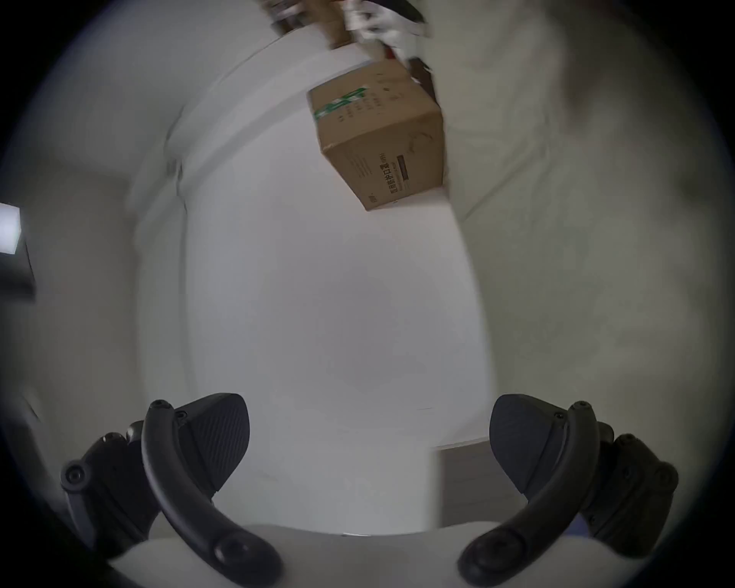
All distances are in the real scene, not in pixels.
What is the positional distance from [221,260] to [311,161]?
109.7cm

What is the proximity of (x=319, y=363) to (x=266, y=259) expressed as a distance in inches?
31.81

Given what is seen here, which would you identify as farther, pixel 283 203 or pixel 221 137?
pixel 221 137

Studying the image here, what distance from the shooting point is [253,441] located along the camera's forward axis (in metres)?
1.387

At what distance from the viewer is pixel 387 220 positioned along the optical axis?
4.063 feet

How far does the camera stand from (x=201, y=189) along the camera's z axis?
1.758 meters

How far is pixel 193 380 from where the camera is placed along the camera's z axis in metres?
1.631

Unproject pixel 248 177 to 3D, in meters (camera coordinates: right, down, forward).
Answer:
(-1.045, -1.032, 1.545)

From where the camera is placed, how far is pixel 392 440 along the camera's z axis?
113.8cm

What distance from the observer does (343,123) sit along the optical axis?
68.4cm

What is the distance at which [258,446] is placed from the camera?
1.371 m

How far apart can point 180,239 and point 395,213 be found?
232.5 centimetres

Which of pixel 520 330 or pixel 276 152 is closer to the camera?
pixel 520 330

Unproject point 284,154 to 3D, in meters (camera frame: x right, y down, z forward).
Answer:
(-0.682, -1.155, 1.463)

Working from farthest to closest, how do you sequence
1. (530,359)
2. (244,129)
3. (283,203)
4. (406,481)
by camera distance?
(244,129), (283,203), (406,481), (530,359)

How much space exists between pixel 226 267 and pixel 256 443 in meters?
1.492

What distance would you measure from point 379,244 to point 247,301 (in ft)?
3.403

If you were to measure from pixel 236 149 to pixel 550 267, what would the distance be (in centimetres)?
261.0

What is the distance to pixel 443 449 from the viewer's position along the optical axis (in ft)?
3.302

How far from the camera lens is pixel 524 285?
0.455m

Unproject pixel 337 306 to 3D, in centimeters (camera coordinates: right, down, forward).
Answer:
(-18.0, 6.8, 127.8)

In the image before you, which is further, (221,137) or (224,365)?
(221,137)

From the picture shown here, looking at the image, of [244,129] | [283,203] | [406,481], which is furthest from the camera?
[244,129]
